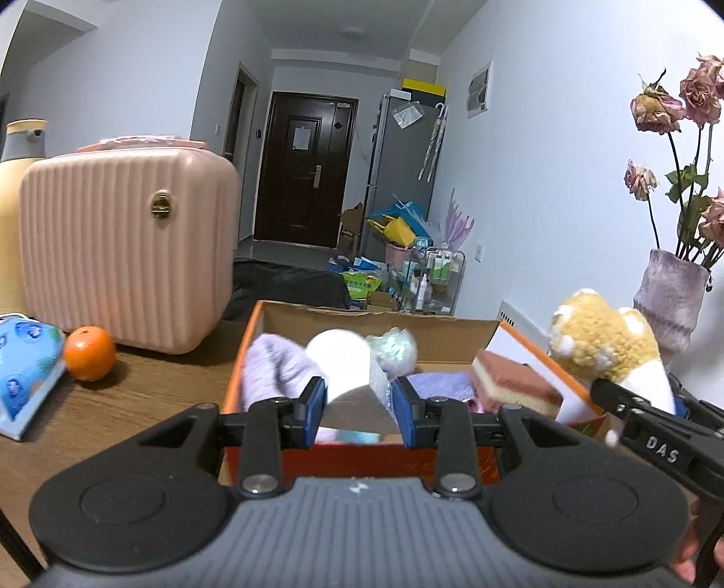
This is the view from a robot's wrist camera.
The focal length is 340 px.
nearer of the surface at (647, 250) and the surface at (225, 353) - the surface at (225, 353)
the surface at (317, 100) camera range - 4.000 metres
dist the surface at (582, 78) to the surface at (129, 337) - 1.474 metres
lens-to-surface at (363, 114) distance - 4.101 metres
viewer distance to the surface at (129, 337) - 0.330 metres
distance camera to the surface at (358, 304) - 2.475 metres
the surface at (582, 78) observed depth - 0.831 metres
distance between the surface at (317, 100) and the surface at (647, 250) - 4.464 metres
